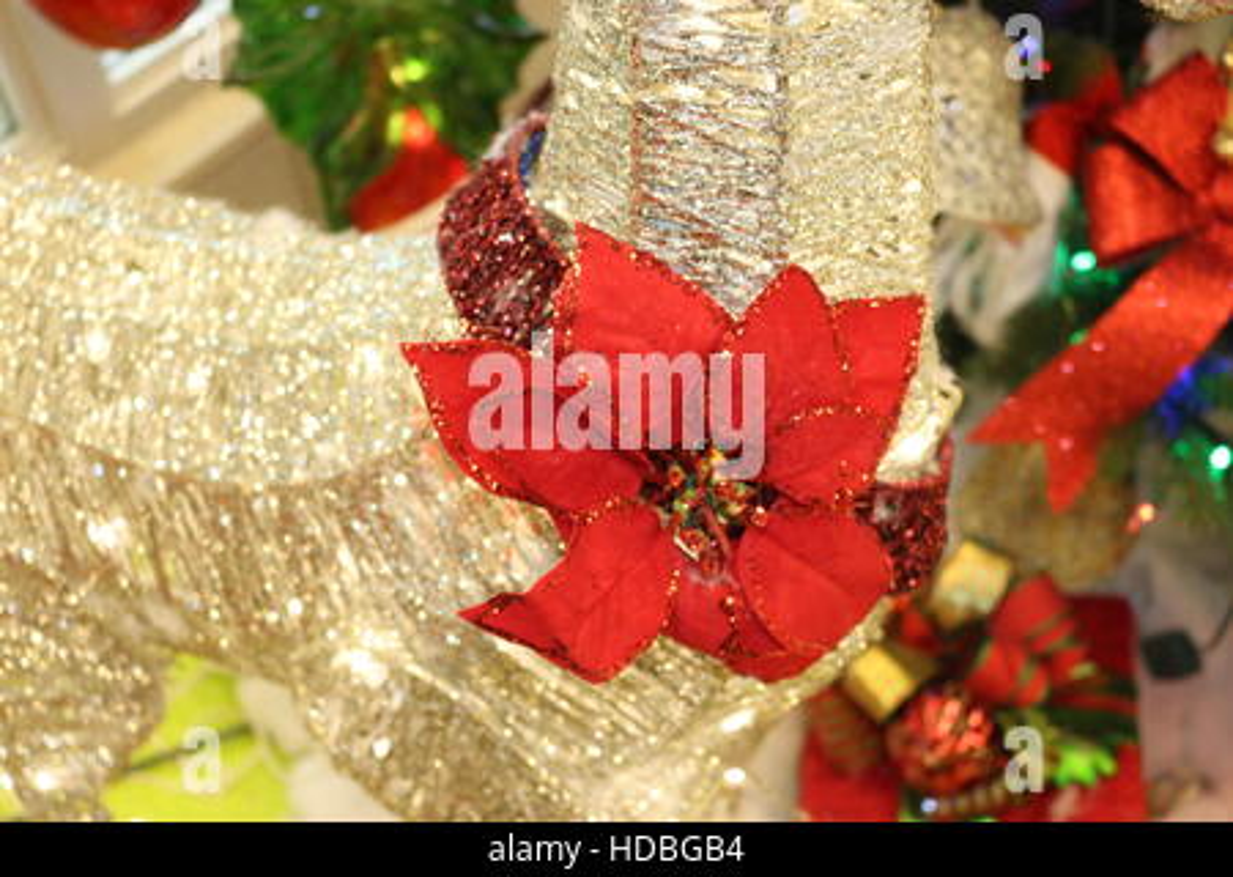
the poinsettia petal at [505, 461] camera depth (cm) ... 76.5
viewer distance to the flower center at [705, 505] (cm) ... 77.5
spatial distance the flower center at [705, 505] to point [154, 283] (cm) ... 27.2
